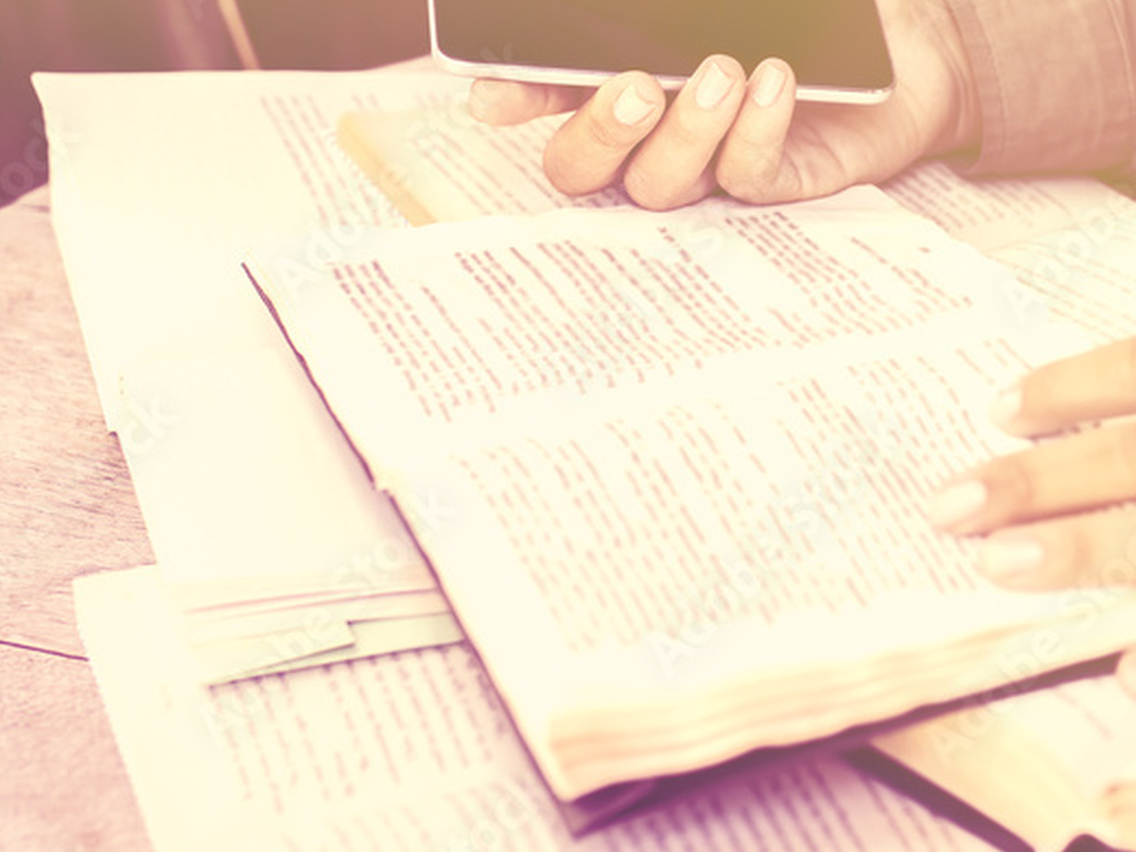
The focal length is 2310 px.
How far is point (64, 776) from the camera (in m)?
0.484
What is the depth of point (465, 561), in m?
0.471
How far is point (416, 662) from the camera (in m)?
0.500
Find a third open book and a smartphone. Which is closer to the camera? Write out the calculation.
Third open book: pixel (773, 443), depth ≈ 51.1 cm
Smartphone: pixel (651, 20), depth ≈ 65.6 cm
Comparison: 51.1 < 65.6
Closer to the camera: third open book
